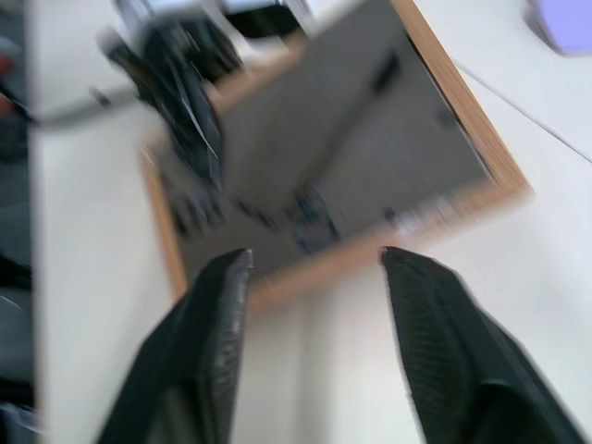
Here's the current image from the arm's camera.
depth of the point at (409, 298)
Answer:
It's about 81 millimeters away.
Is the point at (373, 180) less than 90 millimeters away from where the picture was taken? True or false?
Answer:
false
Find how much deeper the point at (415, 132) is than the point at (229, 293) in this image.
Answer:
About 74 millimeters further away.
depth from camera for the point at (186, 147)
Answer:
I'd estimate 177 millimeters.
